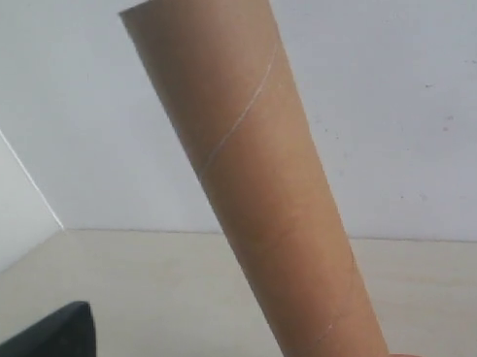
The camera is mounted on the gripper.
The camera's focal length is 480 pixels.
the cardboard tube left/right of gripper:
left
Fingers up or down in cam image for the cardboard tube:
up
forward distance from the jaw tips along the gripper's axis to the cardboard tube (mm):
55
